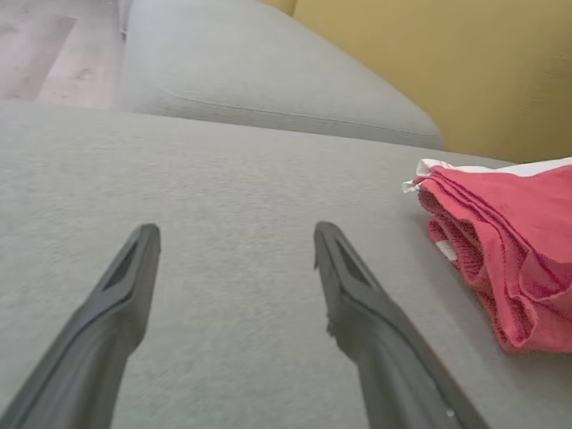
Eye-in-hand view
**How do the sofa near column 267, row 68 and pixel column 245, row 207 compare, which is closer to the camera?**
pixel column 245, row 207

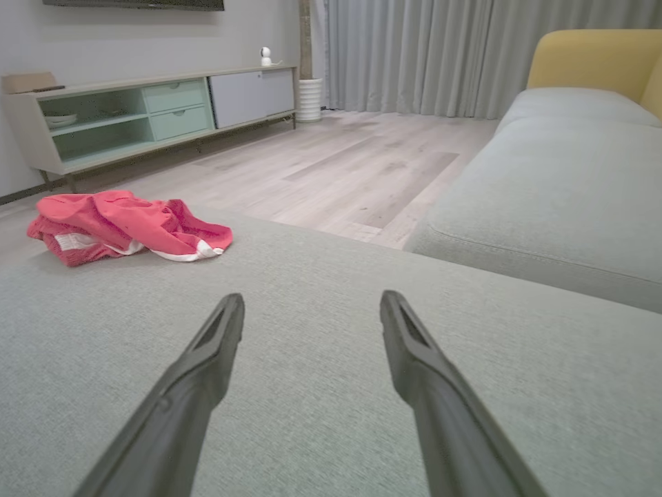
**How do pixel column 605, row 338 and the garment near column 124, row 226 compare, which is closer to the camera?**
pixel column 605, row 338

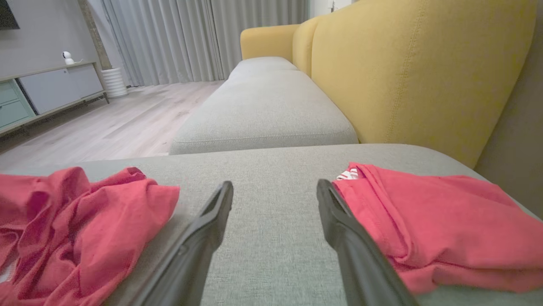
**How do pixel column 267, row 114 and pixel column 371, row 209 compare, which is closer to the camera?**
pixel column 371, row 209

